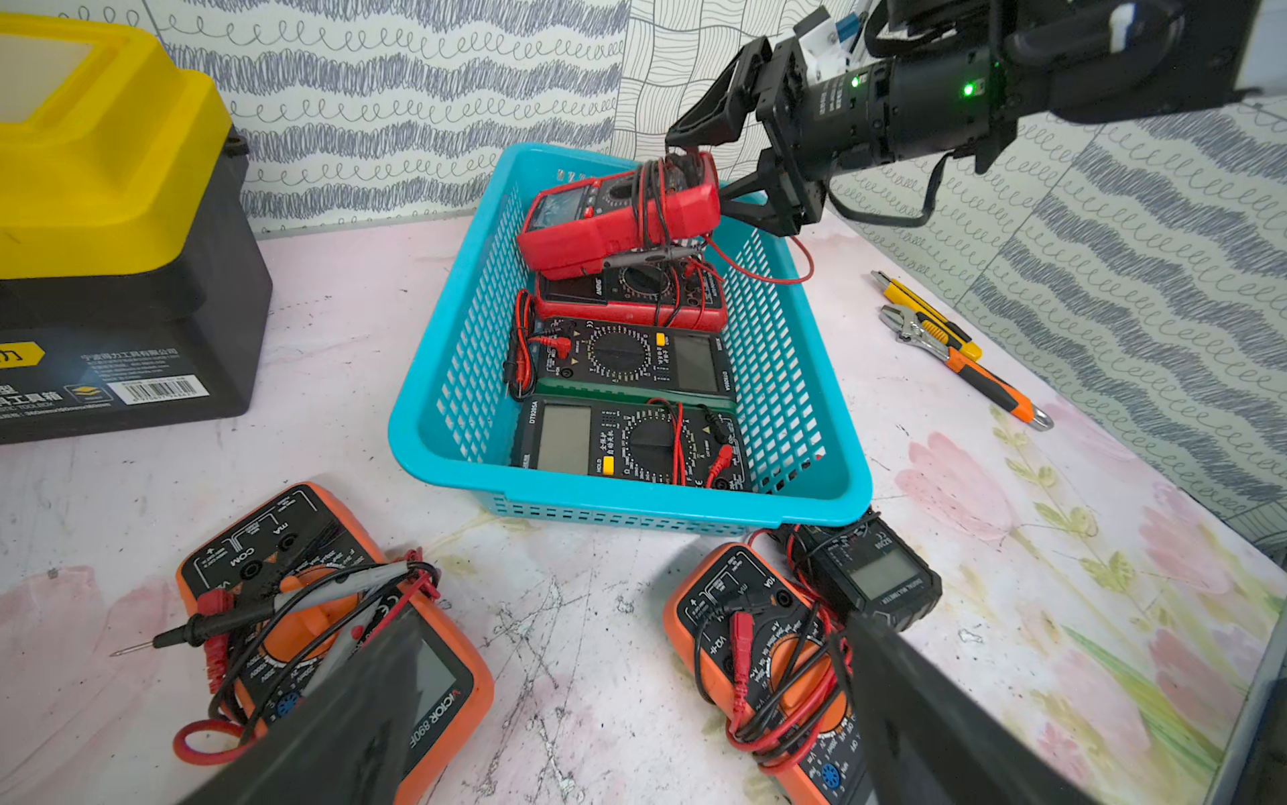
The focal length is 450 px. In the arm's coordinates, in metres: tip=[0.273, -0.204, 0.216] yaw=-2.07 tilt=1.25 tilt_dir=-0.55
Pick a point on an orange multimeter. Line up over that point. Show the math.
Orange multimeter: at (234, 563)
Going straight down, the gripper lands at: (577, 775)
Error right in the picture ≈ -0.190 m
Error up in the picture ≈ 0.075 m
Picture right, in the arm's axes = (cos(yaw), sin(yaw)) = (cos(-2.07), sin(-2.07)) = (-0.479, -0.878)
Picture up, in the arm's axes = (-sin(yaw), cos(yaw)) = (0.878, -0.479)
Move = error right × picture right + error up × picture up = -0.190 × (-0.479, -0.878) + 0.075 × (0.878, -0.479) = (0.157, 0.131) m
New position = tip + move = (0.273, -0.204) + (0.157, 0.131) = (0.430, -0.073) m
Distance to move = √(0.157² + 0.131²) = 0.204 m
Lined up to begin with (within 0.02 m)? 0.204 ≥ 0.02, so no
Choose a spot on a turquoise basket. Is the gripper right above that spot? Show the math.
Turquoise basket: at (453, 423)
Going straight down, the gripper lands at: (577, 775)
Error right in the picture ≈ -0.092 m
Error up in the picture ≈ 0.146 m
Picture right, in the arm's axes = (cos(yaw), sin(yaw)) = (cos(-2.07), sin(-2.07)) = (-0.479, -0.878)
Picture up, in the arm's axes = (-sin(yaw), cos(yaw)) = (0.878, -0.479)
Move = error right × picture right + error up × picture up = -0.092 × (-0.479, -0.878) + 0.146 × (0.878, -0.479) = (0.172, 0.011) m
New position = tip + move = (0.273, -0.204) + (0.172, 0.011) = (0.445, -0.193) m
Distance to move = √(0.172² + 0.011²) = 0.172 m
Lined up (within 0.02 m)? 0.172 ≥ 0.02, so no
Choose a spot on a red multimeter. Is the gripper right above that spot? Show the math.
Red multimeter: at (583, 219)
Going straight down, the gripper lands at: (577, 775)
Error right in the picture ≈ -0.030 m
Error up in the picture ≈ 0.318 m
Picture right, in the arm's axes = (cos(yaw), sin(yaw)) = (cos(-2.07), sin(-2.07)) = (-0.479, -0.878)
Picture up, in the arm's axes = (-sin(yaw), cos(yaw)) = (0.878, -0.479)
Move = error right × picture right + error up × picture up = -0.030 × (-0.479, -0.878) + 0.318 × (0.878, -0.479) = (0.294, -0.126) m
New position = tip + move = (0.273, -0.204) + (0.294, -0.126) = (0.567, -0.330) m
Distance to move = √(0.294² + (-0.126)²) = 0.320 m
Lined up (within 0.02 m)? 0.320 ≥ 0.02, so no
